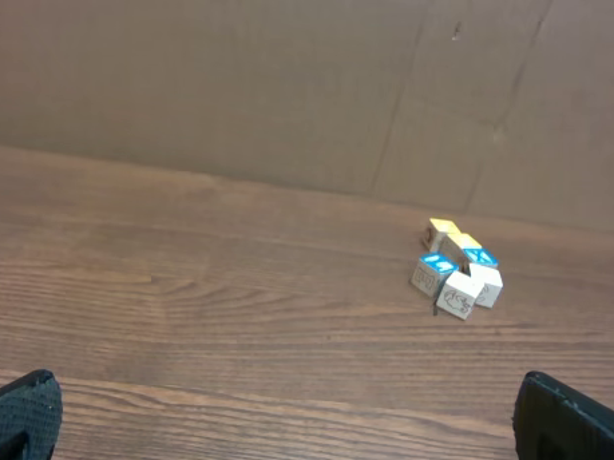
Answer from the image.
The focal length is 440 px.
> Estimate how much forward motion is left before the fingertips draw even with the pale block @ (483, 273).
approximately 301 millimetres
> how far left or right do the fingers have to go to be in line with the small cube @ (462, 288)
169 millimetres right
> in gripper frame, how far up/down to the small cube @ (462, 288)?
144 millimetres down
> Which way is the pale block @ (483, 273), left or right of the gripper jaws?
right
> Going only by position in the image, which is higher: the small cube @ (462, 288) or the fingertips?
the small cube @ (462, 288)
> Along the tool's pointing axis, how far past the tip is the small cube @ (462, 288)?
approximately 273 millimetres
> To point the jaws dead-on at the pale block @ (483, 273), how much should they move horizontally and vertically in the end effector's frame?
200 millimetres right and 144 millimetres down
